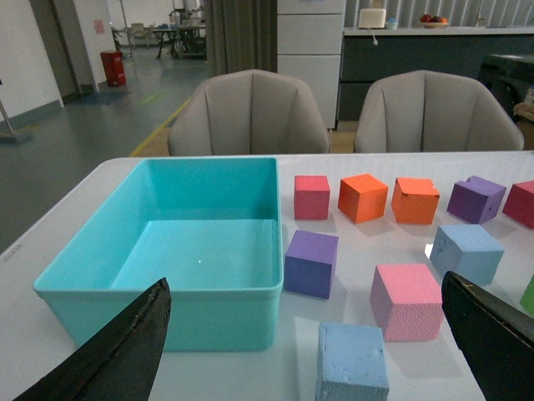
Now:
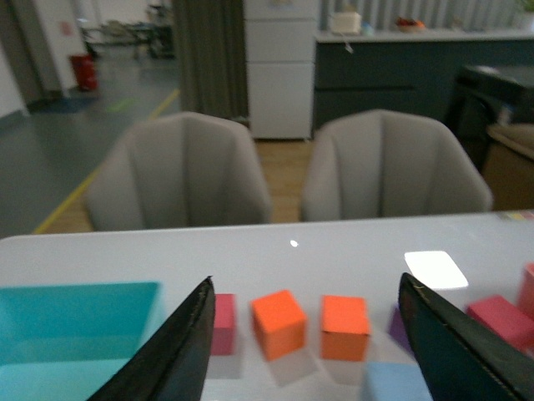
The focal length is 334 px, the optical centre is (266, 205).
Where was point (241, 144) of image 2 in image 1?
[303, 94]
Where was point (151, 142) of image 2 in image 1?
[223, 93]
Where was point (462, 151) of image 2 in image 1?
[497, 103]
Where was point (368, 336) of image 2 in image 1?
[439, 197]
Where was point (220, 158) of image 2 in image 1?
[284, 106]
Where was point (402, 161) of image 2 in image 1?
[443, 112]
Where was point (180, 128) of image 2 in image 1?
[249, 82]
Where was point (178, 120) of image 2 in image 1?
[247, 76]
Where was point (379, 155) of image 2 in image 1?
[422, 108]
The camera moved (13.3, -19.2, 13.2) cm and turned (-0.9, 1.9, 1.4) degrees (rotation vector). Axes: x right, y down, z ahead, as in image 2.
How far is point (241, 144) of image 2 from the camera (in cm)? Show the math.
Match in image 1: (303, 94)
Lens distortion: small
Without the rotation = (303, 94) rotated by (0.9, -1.9, -1.4) degrees = (289, 88)
Shift in y = 88 - 144 = -56 px
Pixels from centre = 88 - 205 = -117 px
Depth = (focal length * move down - pixels from centre * move ahead) / shift = (334 * (-19.2) - (-117) * 13.2) / (-56) = (-6412.8 - (-1544.4)) / (-56) = -4868.4 / (-56) = 86.9 cm
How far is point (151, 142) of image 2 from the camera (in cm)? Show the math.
Match in image 1: (223, 93)
Lens distortion: small
Without the rotation = (223, 93) rotated by (0.9, -1.9, -1.4) degrees = (209, 88)
Shift in x = 209 - 151 = 58 px
Pixels from centre = 209 - 266 = -57 px
Depth = (focal length * move right - pixels from centre * move ahead) / shift = (334 * 13.3 - (-57) * 13.2) / 58 = (4442.2 - (-752.4)) / 58 = 5194.6 / 58 = 89.6 cm
